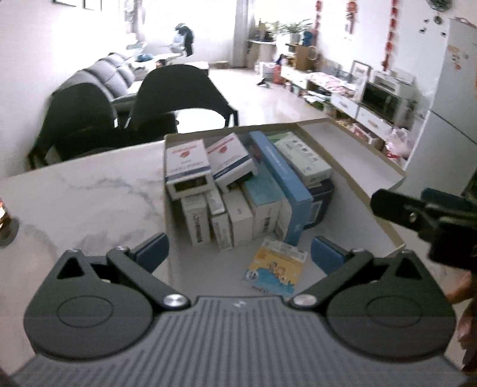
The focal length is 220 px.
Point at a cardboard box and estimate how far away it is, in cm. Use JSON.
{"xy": [187, 167], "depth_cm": 25.9}
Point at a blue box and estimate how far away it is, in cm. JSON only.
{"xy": [294, 216], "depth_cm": 25.1}
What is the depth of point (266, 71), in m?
3.40
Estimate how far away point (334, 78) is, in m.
2.23
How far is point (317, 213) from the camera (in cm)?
30.4
